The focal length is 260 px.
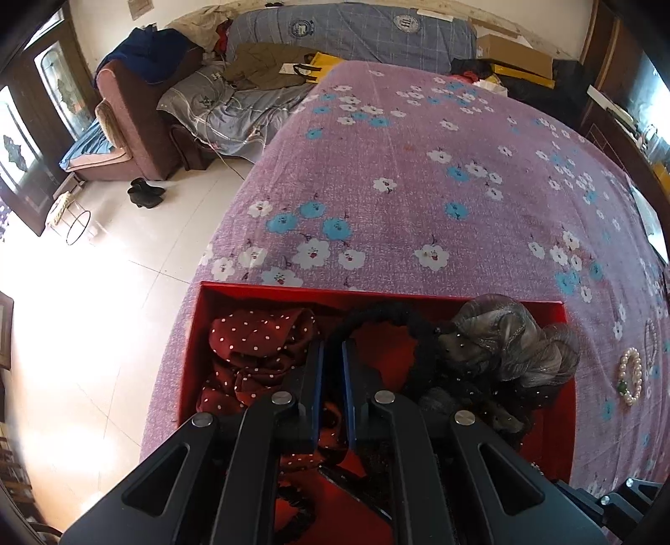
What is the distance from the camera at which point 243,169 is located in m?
1.30

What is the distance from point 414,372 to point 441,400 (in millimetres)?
17

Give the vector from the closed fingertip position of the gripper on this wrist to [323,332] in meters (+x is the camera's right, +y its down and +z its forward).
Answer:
(-0.005, -0.007, 0.005)

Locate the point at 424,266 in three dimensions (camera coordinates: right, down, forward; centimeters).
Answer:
(6.6, -1.0, 17.8)

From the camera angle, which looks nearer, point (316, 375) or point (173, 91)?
point (316, 375)

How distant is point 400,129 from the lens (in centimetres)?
25.6

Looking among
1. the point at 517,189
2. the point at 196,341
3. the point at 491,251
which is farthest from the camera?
the point at 517,189

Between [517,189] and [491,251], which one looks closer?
[491,251]

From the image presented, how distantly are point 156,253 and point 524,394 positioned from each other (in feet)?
4.79

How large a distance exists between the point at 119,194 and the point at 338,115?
2018mm

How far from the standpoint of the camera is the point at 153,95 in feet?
2.83

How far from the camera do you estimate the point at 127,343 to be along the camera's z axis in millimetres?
917

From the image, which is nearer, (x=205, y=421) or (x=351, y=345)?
(x=205, y=421)

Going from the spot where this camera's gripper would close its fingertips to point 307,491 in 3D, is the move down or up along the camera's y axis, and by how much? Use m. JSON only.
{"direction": "down", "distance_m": 0.083}

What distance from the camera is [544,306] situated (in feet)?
0.42

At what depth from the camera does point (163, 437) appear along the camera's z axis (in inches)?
4.68

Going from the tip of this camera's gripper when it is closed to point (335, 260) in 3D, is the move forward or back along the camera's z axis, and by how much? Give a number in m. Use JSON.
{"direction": "forward", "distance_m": 0.049}

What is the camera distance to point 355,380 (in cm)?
8.8

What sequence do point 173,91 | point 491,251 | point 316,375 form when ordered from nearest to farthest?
1. point 316,375
2. point 491,251
3. point 173,91

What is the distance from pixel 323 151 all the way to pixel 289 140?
0.143 feet

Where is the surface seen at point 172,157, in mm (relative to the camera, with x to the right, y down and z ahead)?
(-1025, -777, 1271)

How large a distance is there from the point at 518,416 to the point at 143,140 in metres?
1.71

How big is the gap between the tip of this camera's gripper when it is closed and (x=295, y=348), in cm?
2.3

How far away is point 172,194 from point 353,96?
1.45 metres

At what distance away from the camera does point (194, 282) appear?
0.17 meters

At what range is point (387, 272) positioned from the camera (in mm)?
176

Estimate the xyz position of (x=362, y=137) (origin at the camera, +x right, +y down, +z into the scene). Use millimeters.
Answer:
(30, -151, 243)
